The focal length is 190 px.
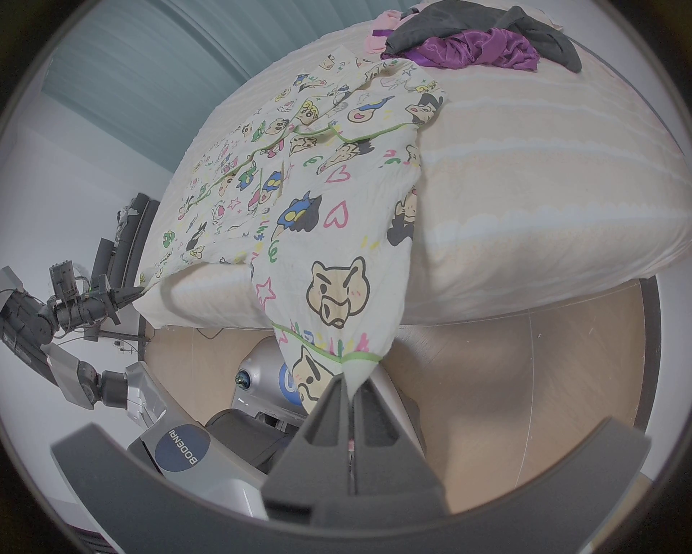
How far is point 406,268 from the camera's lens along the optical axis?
3.74 inches

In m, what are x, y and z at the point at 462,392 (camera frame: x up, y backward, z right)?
(-0.310, -0.401, 0.314)

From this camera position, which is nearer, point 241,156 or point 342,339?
point 342,339

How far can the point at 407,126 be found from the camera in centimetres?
14.1

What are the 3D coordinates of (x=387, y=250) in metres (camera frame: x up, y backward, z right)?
(0.015, -0.103, 0.024)

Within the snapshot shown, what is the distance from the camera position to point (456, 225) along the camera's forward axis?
12.5 cm

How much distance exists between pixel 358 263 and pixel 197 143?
3.643ft

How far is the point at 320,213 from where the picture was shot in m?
0.136

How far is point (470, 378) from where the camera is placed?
1.325 feet

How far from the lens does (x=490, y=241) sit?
0.116 m

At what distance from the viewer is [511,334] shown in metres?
0.390

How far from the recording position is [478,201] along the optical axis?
0.387 feet

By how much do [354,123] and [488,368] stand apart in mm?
593

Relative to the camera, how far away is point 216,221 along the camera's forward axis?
0.797 feet

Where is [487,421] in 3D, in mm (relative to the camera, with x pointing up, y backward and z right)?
(-389, -346, 383)

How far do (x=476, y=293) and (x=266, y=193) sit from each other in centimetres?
24.8

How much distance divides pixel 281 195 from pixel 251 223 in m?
0.050

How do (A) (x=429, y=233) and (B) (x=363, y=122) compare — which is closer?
(A) (x=429, y=233)

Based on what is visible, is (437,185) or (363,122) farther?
(363,122)

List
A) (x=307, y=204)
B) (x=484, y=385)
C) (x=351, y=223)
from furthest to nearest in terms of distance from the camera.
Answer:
(x=484, y=385)
(x=307, y=204)
(x=351, y=223)

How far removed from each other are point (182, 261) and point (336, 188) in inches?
11.34

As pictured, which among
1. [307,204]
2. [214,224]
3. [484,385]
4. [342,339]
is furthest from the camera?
[484,385]

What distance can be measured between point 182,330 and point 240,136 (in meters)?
1.321
